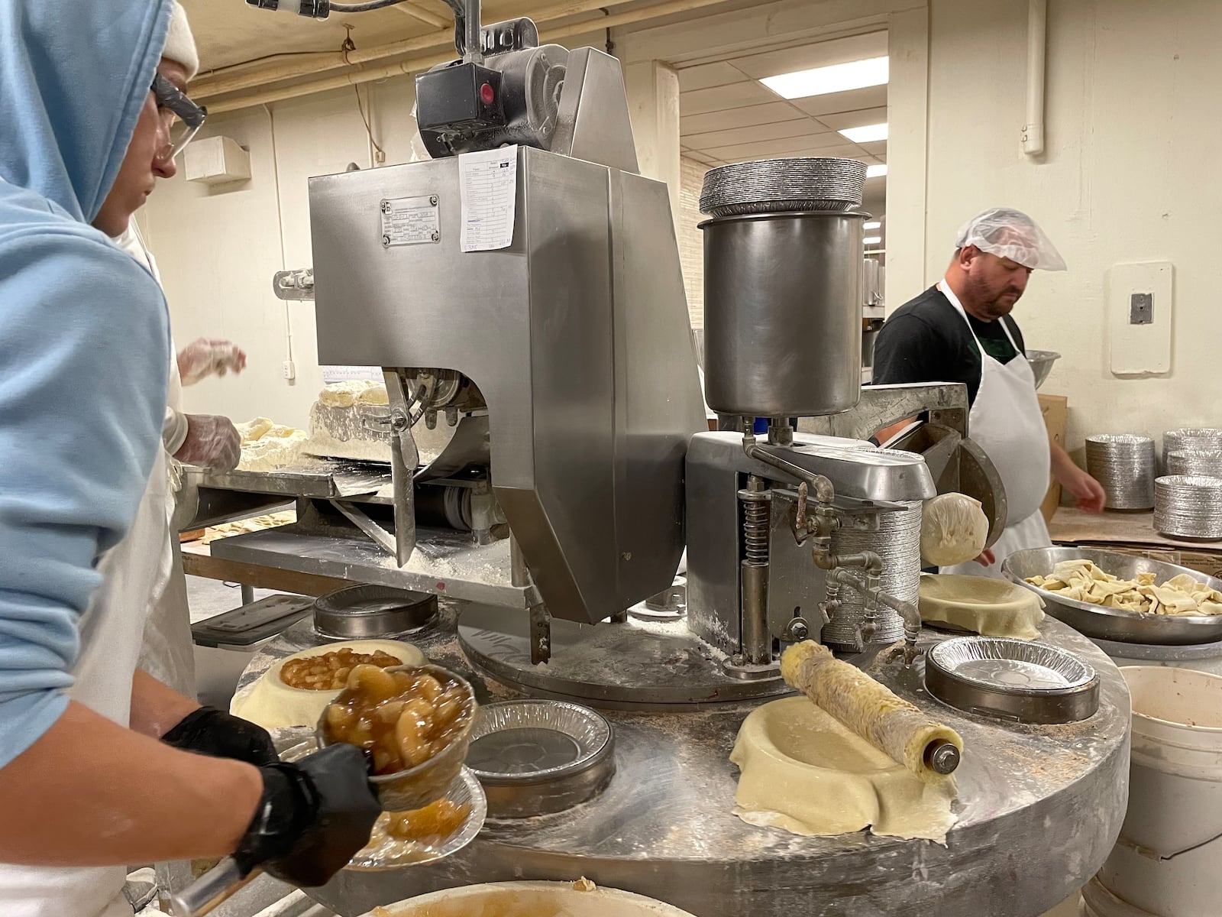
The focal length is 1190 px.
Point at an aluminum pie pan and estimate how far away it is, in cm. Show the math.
Pixel: (395, 847)
Opposite edges: (280, 758), (466, 844)
Span in pixels = sqrt((466 - 280)**2 + (844 - 758)**2) = 205 px
Real span ~ 24.0 cm
Distance = focal length * real span / span in pixels = 1190 * 24.0 / 205 = 139.3 cm
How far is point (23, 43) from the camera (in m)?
1.104
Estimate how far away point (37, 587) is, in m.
1.020
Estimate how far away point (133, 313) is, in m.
1.088
